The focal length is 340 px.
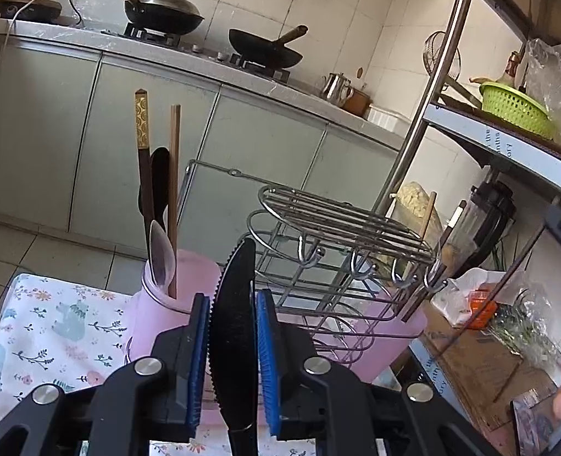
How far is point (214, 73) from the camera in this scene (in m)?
0.942

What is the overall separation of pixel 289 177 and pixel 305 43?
77.6 cm

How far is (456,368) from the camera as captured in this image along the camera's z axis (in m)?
0.494

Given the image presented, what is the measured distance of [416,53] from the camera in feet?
4.170

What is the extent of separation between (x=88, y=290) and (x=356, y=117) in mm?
1042

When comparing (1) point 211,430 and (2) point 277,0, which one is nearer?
(1) point 211,430

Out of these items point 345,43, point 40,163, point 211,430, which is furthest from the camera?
point 345,43

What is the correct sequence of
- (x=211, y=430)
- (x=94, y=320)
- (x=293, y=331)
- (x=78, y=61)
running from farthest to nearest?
1. (x=78, y=61)
2. (x=94, y=320)
3. (x=211, y=430)
4. (x=293, y=331)

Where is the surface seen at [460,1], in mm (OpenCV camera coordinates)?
(447, -511, 576)

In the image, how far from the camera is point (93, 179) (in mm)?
996

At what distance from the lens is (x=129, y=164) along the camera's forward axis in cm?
101.1

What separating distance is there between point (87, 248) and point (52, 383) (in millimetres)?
1018

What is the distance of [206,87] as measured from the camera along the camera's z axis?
3.166 ft

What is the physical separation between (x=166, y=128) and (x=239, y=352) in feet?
3.312

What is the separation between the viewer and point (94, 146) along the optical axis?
0.946m

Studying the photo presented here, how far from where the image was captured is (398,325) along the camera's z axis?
0.967ft

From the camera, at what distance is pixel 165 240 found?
0.683 ft

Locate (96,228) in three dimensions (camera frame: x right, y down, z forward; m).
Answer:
(-0.658, 0.004, 1.088)

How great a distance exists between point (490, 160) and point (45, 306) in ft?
3.510

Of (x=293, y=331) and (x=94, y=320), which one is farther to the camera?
(x=94, y=320)

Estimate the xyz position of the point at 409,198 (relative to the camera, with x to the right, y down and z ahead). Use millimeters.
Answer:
(291, -64, 722)

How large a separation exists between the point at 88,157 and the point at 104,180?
9.8 cm

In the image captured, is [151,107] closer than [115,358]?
No
